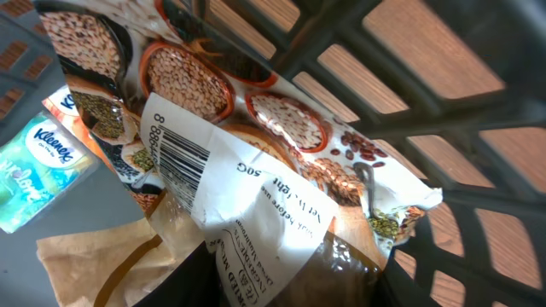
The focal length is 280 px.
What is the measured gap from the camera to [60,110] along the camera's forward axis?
19.2 cm

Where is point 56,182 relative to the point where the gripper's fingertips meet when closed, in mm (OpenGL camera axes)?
(-155, 14, -102)

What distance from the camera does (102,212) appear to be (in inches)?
8.87

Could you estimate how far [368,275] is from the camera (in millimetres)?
65

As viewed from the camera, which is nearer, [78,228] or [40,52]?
[40,52]

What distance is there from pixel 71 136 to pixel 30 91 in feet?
0.135

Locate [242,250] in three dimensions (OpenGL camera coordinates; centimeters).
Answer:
(-0.7, -2.3, -6.6)

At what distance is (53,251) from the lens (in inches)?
8.50

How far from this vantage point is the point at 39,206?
0.195m

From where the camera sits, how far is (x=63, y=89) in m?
0.191

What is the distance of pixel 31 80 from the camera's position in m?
0.188

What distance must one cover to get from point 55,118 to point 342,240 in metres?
0.221

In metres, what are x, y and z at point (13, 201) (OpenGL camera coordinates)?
(-0.182, -0.033, -0.191)

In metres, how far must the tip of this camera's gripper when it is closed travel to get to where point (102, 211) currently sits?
0.191

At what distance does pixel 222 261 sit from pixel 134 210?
189 mm

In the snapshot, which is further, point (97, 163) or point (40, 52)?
point (97, 163)

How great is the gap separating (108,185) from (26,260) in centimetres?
8.6

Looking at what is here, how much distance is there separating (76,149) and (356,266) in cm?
21.3

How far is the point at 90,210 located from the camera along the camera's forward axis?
8.79 inches

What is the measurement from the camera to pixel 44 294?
0.223m

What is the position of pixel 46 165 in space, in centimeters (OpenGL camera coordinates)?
(-16.2, -0.8, -19.5)

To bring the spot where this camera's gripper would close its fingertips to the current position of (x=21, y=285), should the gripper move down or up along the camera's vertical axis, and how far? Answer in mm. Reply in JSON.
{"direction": "down", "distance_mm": 71}

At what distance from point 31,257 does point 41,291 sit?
0.097 feet
